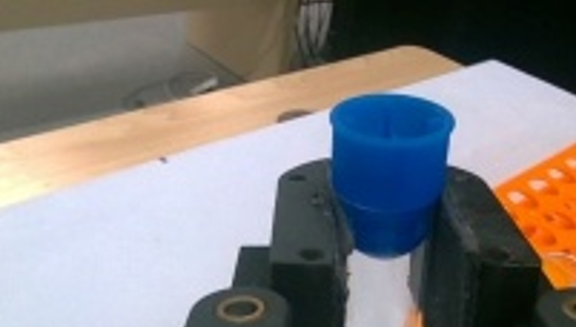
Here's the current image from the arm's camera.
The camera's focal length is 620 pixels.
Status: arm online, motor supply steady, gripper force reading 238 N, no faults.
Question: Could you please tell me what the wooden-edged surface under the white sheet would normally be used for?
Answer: It looks like a table or desk, normally used for working on or putting things on.

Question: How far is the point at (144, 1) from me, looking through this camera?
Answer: Estimated at 66.0 in.

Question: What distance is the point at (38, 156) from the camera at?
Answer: It's roughly 17.3 in from the lens.

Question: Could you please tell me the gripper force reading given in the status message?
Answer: 238 N

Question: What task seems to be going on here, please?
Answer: Picking up or moving a blue cup

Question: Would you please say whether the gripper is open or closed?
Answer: The gripper's jaws are partly open, with a blue cup-like object between them.

